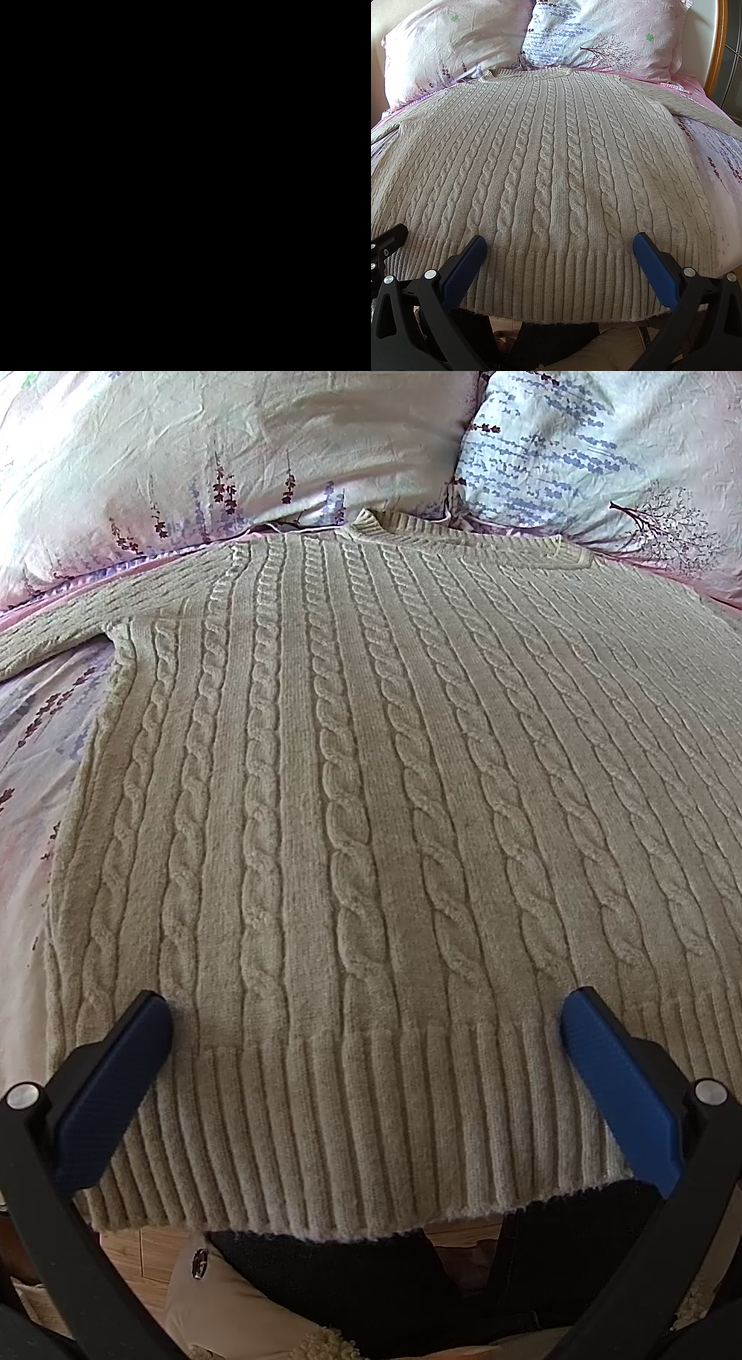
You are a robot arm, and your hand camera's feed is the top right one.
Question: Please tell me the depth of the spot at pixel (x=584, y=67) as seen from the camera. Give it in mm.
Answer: about 359 millimetres

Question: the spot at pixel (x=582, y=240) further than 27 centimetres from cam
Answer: no

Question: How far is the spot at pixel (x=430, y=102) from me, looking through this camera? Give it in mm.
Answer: about 304 millimetres

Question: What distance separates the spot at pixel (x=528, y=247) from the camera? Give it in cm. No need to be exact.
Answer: about 12 centimetres

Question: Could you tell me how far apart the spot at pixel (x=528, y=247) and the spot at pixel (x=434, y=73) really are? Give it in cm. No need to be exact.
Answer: about 50 centimetres

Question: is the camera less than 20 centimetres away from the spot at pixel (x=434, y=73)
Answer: no

